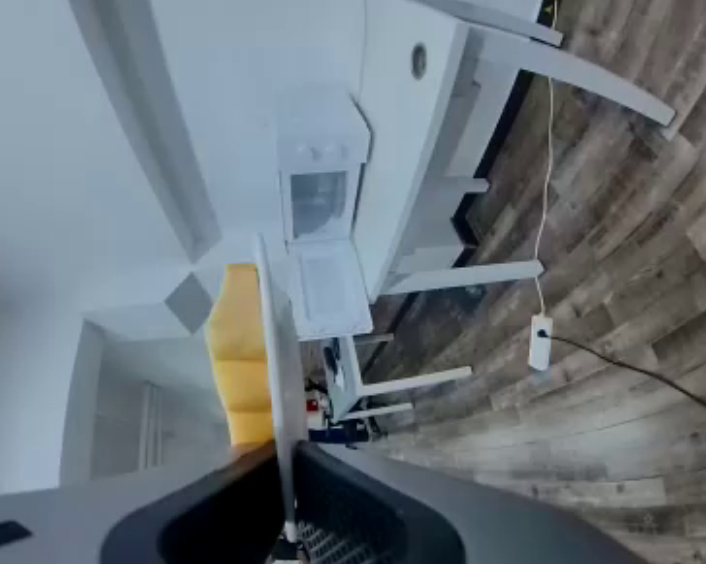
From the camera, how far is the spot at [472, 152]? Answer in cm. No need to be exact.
approx. 131 centimeters

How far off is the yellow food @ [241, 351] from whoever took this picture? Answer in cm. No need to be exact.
approx. 10 centimeters

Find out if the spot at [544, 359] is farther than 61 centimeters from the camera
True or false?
true

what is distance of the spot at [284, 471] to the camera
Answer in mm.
approx. 92 millimeters

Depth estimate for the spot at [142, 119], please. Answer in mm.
approx. 791 millimeters

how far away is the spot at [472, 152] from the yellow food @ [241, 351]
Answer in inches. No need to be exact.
approx. 59 inches

